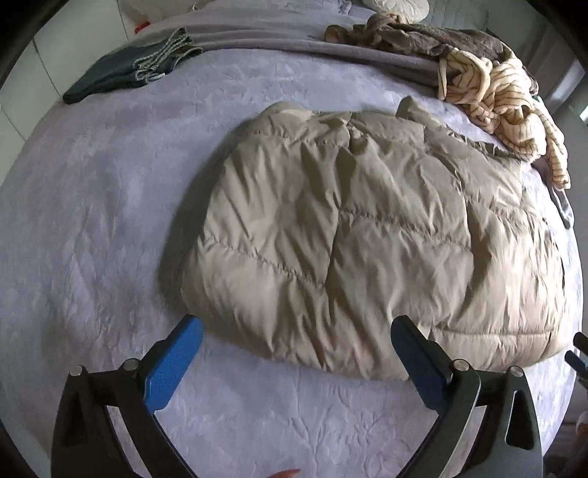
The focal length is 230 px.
the camera and pixel (155, 211) less than 400 mm apart?
Yes.
Pixel (426, 377) or pixel (118, 236): which one is farther away from the camera?
pixel (118, 236)
Which of these is closer to the viewer: pixel (236, 236) or pixel (461, 133)?
pixel (236, 236)
Work out how far pixel (451, 125) is from the camera's viewpoint. Report lengths in millimeters.
315
What's the as-the-crow-flies distance from pixel (426, 377) to pixel (223, 388) (millimeters)?
147
How far does the camera sit from pixel (223, 388) (millimeters)?
147
